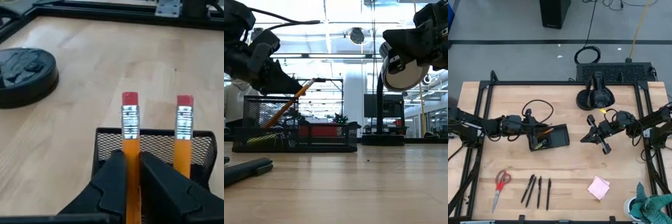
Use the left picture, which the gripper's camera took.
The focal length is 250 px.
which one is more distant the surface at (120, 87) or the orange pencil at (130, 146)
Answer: The surface at (120, 87), it's more distant.
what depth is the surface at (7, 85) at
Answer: About 0.32 m.
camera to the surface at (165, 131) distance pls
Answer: Estimated at 0.22 m.
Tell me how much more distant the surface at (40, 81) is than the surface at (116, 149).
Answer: 0.11 m, approximately.
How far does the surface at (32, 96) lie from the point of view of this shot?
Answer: Estimated at 0.33 m.
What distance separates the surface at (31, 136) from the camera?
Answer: Depth: 0.29 m.
